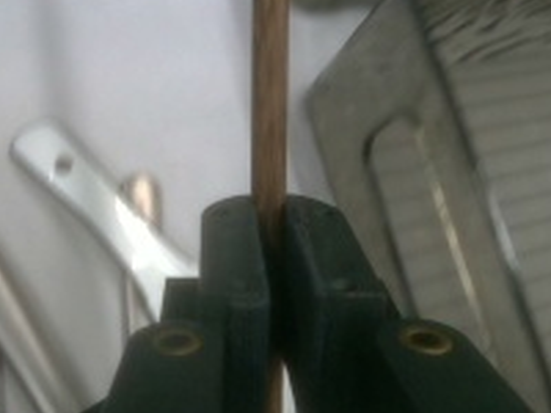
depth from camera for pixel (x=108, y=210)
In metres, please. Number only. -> 0.179
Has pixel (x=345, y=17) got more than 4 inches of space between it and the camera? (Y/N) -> Y
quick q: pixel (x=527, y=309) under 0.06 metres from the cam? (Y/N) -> N
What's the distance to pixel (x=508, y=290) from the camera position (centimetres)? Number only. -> 14.4
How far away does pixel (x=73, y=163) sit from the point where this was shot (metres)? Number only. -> 0.181
